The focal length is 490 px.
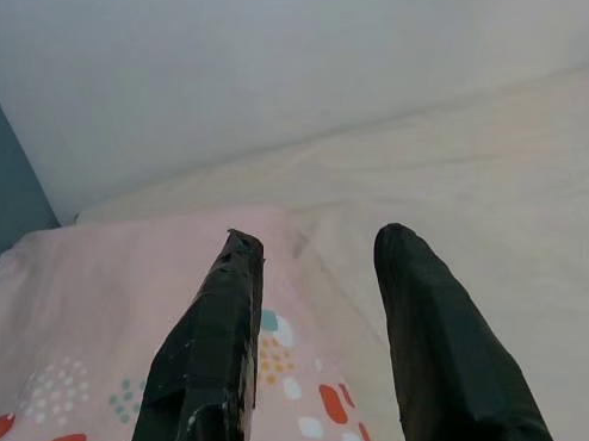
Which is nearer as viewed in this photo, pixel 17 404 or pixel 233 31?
pixel 17 404

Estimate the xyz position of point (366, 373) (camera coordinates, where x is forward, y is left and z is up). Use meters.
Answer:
(0.556, -0.080, -0.171)

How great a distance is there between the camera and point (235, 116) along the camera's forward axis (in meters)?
0.90

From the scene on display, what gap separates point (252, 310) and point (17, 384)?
395 millimetres

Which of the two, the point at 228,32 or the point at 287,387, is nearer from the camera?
the point at 287,387

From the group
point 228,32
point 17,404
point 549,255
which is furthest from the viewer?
point 228,32

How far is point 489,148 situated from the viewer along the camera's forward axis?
0.90 m

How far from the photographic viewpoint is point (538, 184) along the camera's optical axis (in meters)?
0.83

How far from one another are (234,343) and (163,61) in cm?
82.2

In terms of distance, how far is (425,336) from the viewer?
0.07 meters

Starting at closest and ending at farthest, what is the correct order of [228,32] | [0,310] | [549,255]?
[0,310] < [549,255] < [228,32]

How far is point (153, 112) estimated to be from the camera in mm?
846

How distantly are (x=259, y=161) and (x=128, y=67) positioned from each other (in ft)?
0.95

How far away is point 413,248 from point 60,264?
50.7cm

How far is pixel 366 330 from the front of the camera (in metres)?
0.60

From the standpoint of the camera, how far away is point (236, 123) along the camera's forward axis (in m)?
0.91

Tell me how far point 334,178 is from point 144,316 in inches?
19.52

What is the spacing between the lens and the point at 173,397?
63 millimetres

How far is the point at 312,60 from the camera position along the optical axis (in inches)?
35.39

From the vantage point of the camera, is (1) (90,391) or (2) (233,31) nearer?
(1) (90,391)

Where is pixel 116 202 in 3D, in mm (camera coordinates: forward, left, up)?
(873, 325, 34)

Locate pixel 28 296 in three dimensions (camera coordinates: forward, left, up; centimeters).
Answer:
(47.9, 26.9, -7.7)

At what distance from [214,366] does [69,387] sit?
0.37 metres
